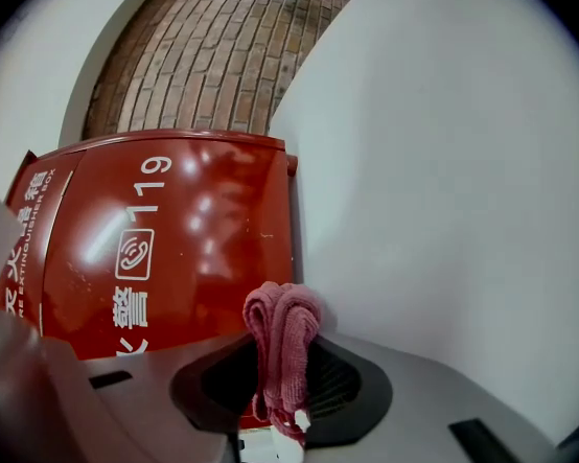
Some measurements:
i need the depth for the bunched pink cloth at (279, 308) 8.4 cm
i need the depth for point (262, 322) 8.2 cm
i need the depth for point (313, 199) 17.4 cm
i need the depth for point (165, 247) 11.6 cm
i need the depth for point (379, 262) 9.2 cm
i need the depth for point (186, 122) 40.9 cm
